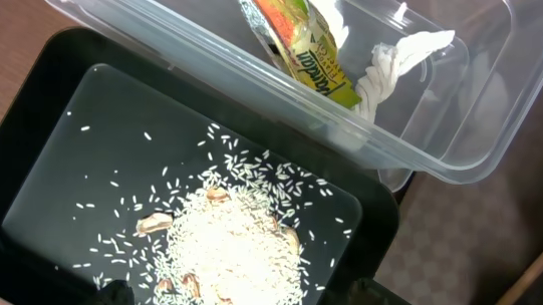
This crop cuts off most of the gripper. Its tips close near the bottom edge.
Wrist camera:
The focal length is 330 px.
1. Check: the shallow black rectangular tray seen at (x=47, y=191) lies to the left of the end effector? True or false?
True.
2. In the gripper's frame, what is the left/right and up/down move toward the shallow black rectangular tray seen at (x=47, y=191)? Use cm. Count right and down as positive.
-15.1, 4.7
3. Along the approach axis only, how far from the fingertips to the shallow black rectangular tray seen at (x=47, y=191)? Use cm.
15.5
